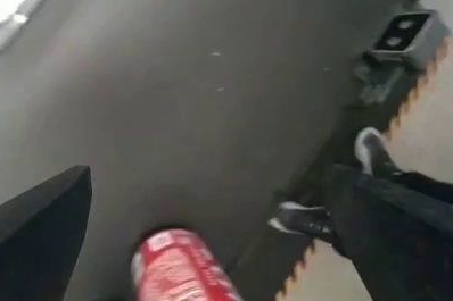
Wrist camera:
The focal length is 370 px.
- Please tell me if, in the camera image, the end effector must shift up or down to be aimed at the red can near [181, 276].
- down
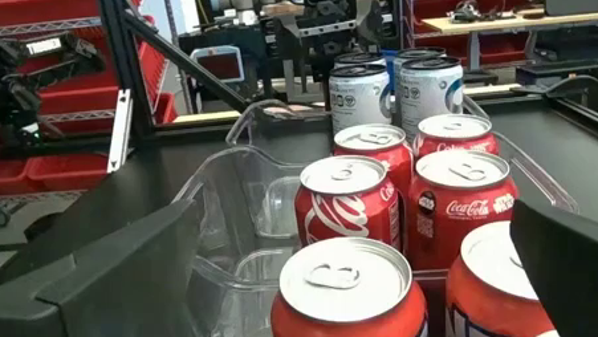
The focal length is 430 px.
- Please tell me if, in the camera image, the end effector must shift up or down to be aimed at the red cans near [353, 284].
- down
